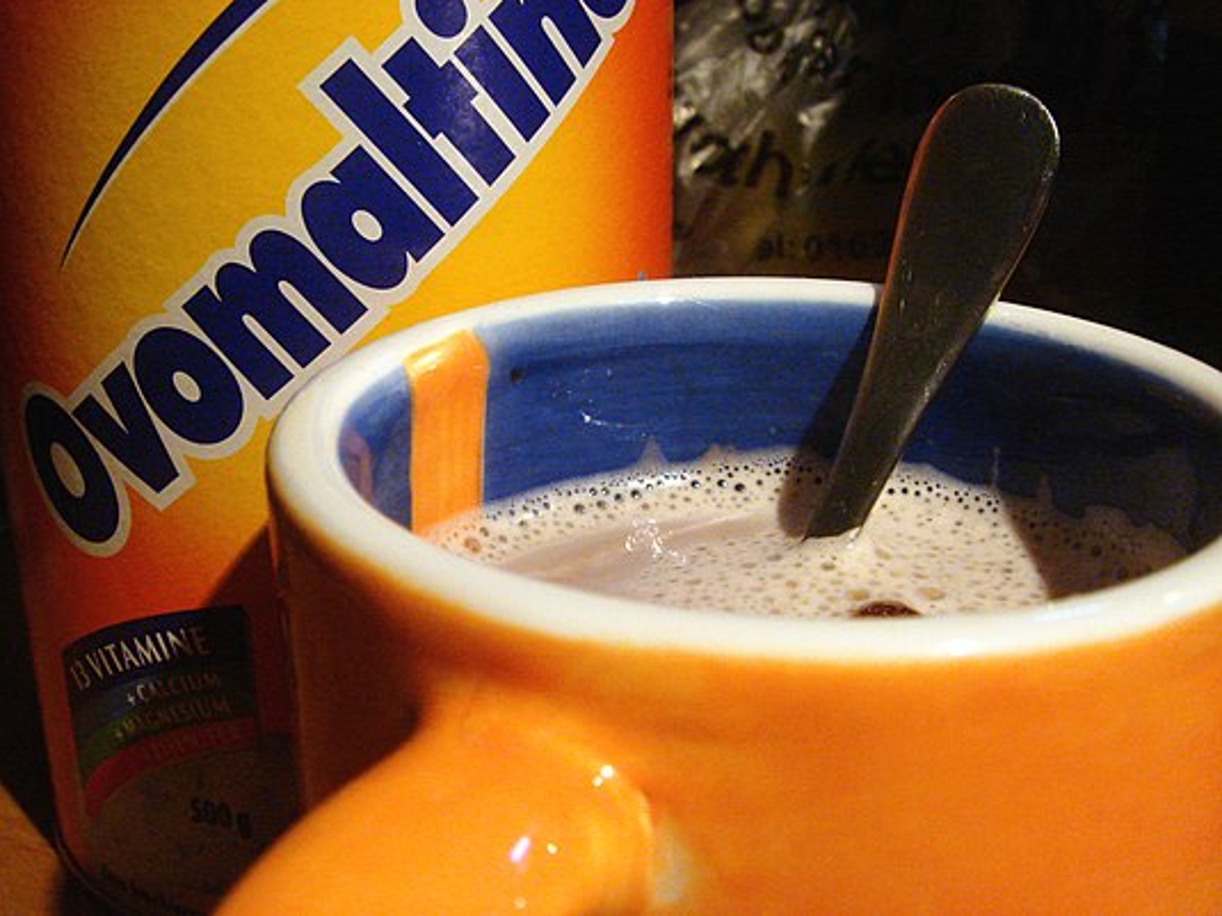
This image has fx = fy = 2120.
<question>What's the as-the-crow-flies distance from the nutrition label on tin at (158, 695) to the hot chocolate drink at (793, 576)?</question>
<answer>7.4cm.</answer>
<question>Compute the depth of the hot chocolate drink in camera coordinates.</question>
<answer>20.4cm.</answer>
